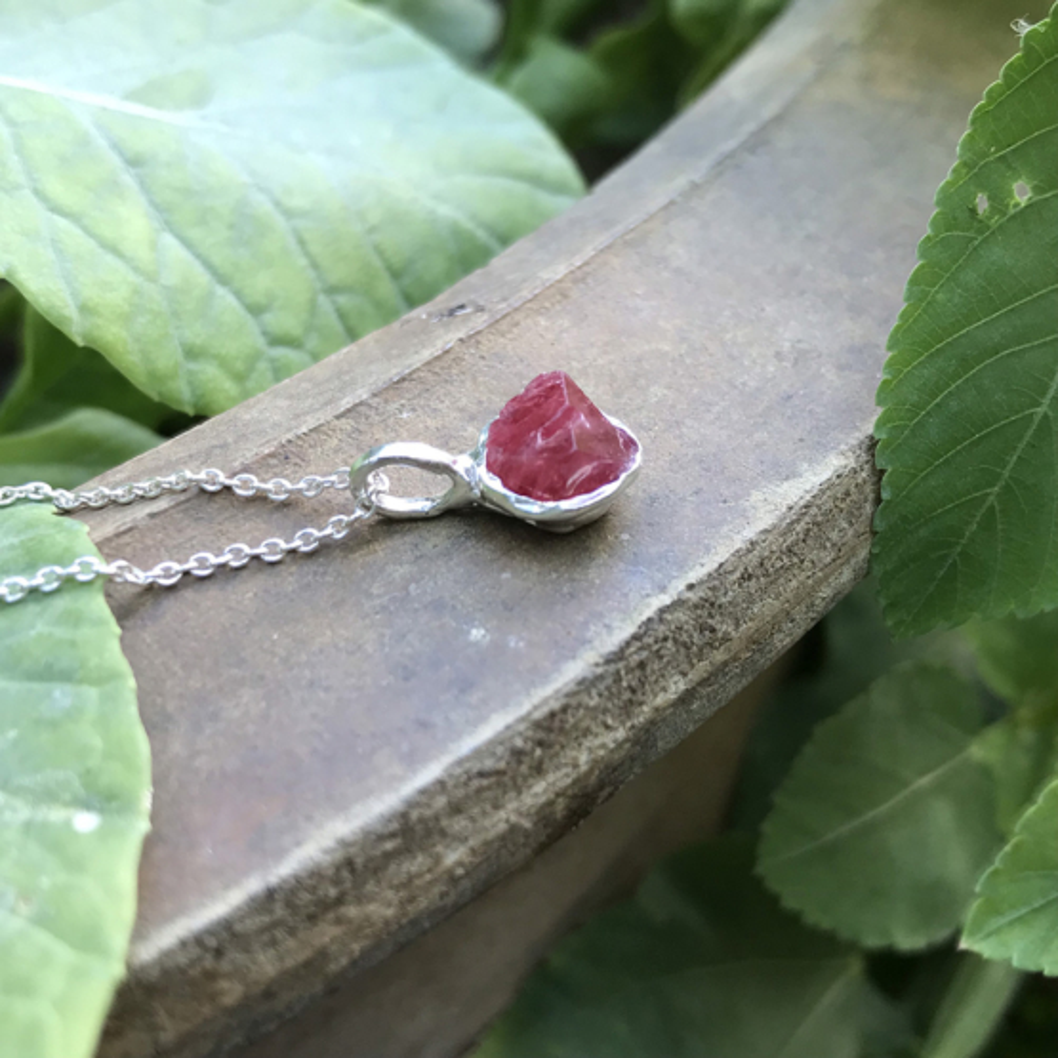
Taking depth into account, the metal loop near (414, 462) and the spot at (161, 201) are 2.9 centimeters apart.
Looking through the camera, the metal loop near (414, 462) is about 9.0 centimeters away.
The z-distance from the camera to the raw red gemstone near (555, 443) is 8.9 centimeters.
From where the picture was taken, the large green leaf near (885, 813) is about 10.8 centimeters away.
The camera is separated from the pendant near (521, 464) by 8.9 centimeters.
